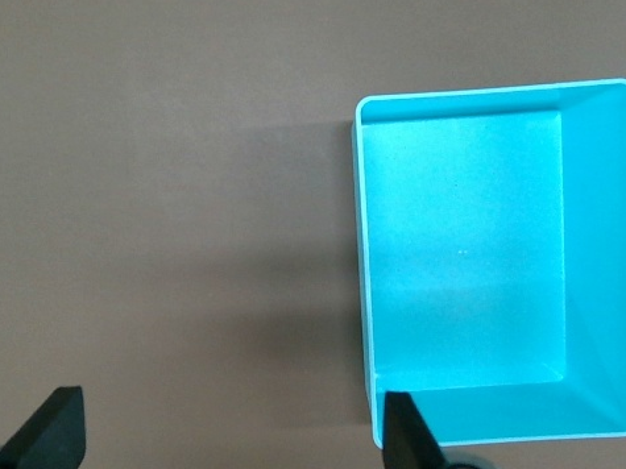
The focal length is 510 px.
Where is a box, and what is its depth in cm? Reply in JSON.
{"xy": [600, 282], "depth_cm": 48.5}
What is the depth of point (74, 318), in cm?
55.9
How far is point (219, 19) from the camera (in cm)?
52.9
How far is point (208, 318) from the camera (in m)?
0.56
